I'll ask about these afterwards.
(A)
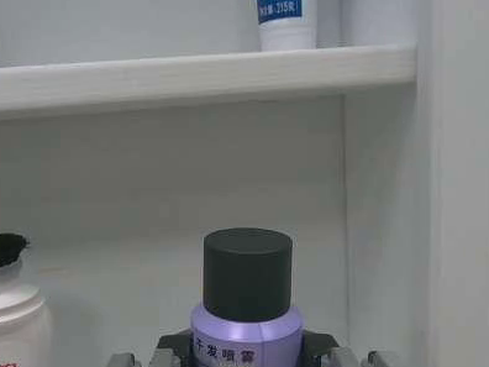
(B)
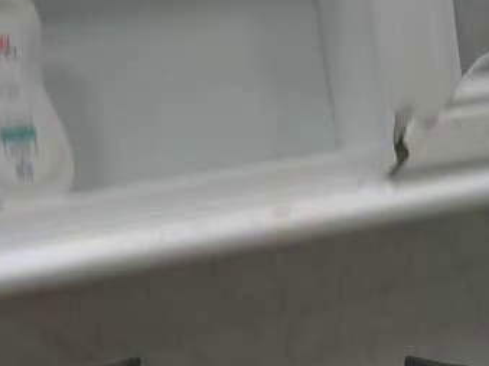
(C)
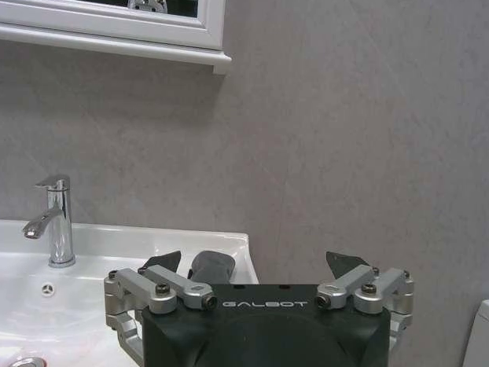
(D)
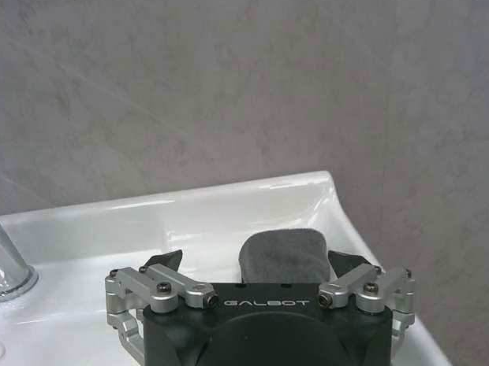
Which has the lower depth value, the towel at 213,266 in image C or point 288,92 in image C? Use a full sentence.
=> Weighing the towel at 213,266 in image C against point 288,92 in image C for camera distance, the nearer is the towel at 213,266 in image C.
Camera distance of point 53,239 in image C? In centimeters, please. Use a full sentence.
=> From the lens, point 53,239 in image C is about 62.5 cm away.
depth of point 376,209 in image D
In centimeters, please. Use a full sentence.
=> Seen from the camera, point 376,209 in image D lies at a depth of 44.7 cm.
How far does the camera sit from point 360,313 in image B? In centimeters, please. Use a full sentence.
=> Point 360,313 in image B has a depth from the camera of 45.6 cm.
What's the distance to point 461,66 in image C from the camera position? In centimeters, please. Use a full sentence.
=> The distance from the camera to point 461,66 in image C comes out to 74.2 cm.
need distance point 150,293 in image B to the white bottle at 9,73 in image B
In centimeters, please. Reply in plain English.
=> Straight-line distance, point 150,293 in image B to the white bottle at 9,73 in image B: 18.3 cm.
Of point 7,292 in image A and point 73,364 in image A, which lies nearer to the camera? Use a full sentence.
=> In the comparison between point 7,292 in image A and point 73,364 in image A, the closer to the camera is point 7,292 in image A.
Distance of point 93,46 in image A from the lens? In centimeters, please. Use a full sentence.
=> Looking through the camera, point 93,46 in image A is about 29.4 cm away.
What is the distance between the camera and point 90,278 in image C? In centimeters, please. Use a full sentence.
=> Looking through the camera, point 90,278 in image C is about 61.3 cm away.
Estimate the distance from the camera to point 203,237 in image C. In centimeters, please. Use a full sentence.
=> The range from the camera to point 203,237 in image C is 72.5 cm.
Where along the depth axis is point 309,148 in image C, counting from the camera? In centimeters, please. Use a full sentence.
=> The picture puts point 309,148 in image C at a depth of 74.5 cm.
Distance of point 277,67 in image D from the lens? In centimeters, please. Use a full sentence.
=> The estimated depth of point 277,67 in image D from the camera is 35.5 cm.
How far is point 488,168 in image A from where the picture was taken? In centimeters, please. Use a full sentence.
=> The estimated depth of point 488,168 in image A from the camera is 23.4 cm.
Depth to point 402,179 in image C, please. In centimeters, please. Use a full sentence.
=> Looking through the camera, point 402,179 in image C is about 78.6 cm away.
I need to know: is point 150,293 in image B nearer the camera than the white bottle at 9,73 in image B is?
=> no
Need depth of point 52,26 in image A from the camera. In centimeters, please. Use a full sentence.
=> Seen from the camera, point 52,26 in image A lies at a depth of 28.8 cm.
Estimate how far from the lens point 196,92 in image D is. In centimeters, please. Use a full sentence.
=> Point 196,92 in image D appears at a camera distance of 35.9 cm.
